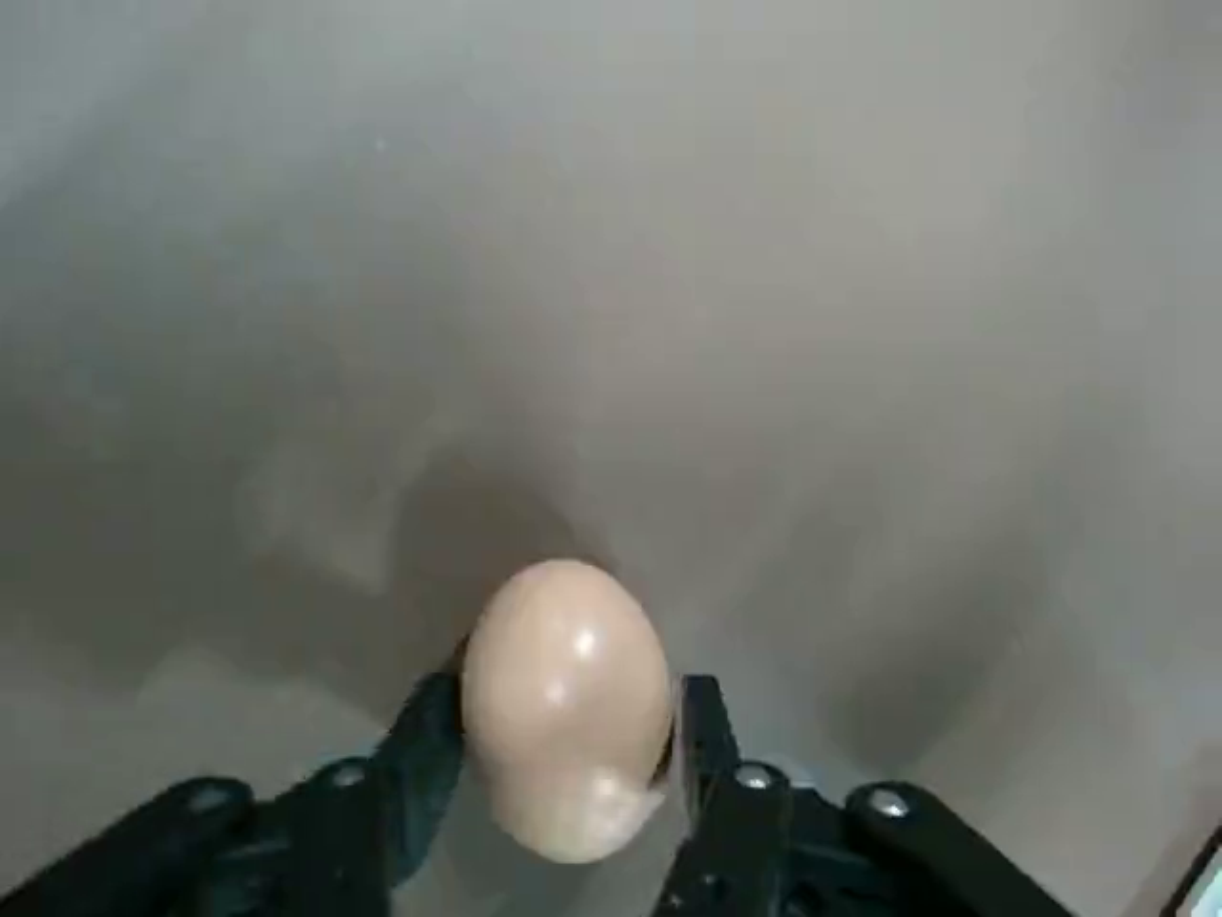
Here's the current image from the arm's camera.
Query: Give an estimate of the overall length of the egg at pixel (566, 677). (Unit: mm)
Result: It's about 57 millimeters long.
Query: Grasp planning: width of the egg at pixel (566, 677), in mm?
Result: Probably around 40 millimeters.
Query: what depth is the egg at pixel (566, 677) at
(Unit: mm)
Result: I'd estimate 134 millimeters.
